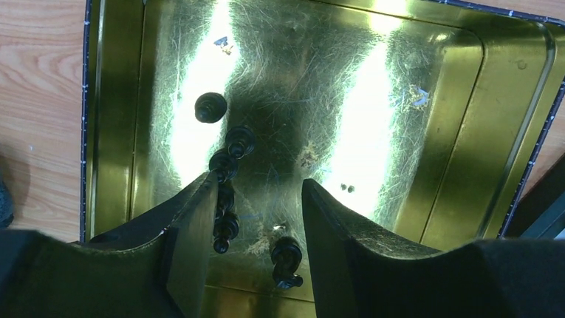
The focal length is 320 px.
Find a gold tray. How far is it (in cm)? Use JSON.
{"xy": [390, 88], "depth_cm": 16.0}
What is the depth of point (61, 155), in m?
0.181
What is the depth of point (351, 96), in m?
0.162
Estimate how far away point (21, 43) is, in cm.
16.5
